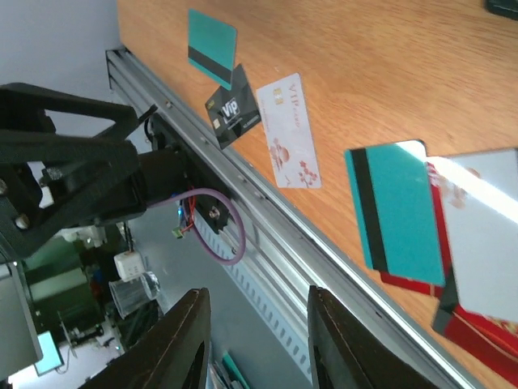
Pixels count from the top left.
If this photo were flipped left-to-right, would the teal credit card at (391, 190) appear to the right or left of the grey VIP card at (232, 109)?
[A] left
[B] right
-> A
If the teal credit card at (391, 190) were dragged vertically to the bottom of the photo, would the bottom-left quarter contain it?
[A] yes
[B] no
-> B
